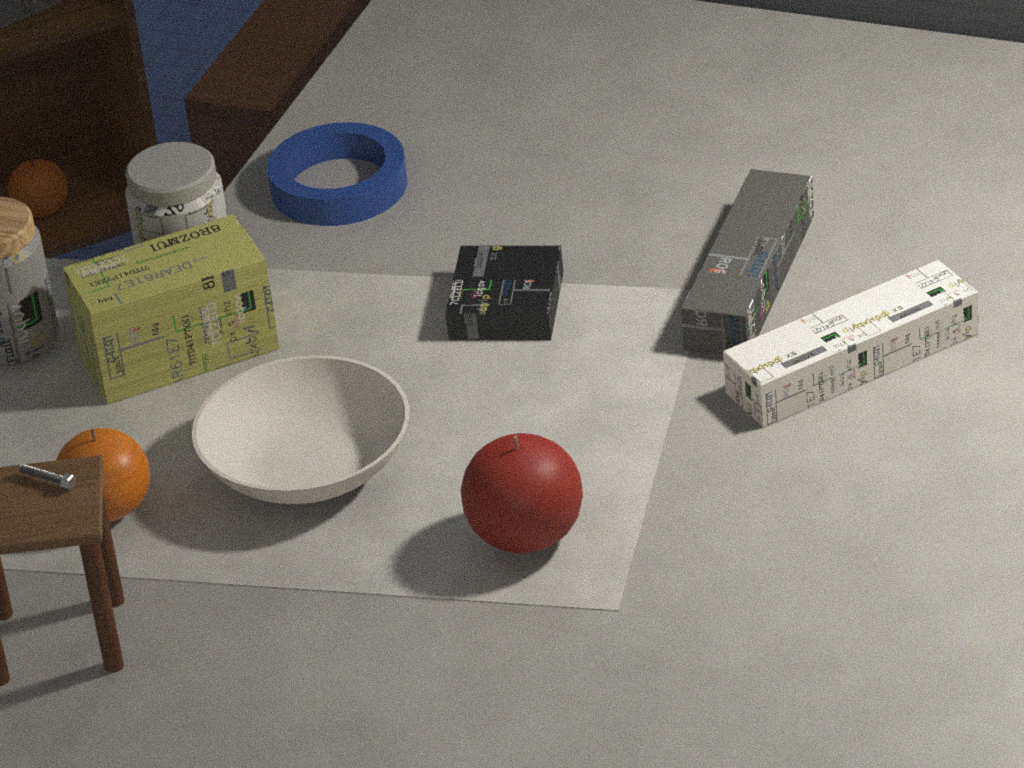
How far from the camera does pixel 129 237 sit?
14.496ft

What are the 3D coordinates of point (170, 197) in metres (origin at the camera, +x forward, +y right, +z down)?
(2.645, -0.244, -0.133)

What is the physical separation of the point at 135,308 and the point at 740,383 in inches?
16.76

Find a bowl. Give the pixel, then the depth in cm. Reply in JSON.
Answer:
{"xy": [301, 428], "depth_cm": 257.2}

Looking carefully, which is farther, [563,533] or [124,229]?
[124,229]

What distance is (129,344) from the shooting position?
2.600 meters

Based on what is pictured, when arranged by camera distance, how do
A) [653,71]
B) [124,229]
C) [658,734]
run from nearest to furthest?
[658,734] → [653,71] → [124,229]

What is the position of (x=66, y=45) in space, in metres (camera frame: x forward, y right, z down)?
(4.461, -0.537, -0.408)

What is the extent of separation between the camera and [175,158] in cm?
267.3

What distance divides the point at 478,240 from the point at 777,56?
1.062 feet

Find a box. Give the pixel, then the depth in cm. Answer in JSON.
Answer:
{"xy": [505, 293], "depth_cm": 264.3}

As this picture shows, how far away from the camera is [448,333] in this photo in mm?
2642

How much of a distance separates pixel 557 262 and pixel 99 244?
5.980 feet

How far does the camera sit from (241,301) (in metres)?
2.619

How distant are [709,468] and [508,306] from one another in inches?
8.51

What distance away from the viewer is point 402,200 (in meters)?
2.795

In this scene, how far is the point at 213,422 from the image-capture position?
254.7 cm

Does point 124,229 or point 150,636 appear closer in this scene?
point 150,636

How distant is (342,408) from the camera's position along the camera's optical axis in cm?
257.2
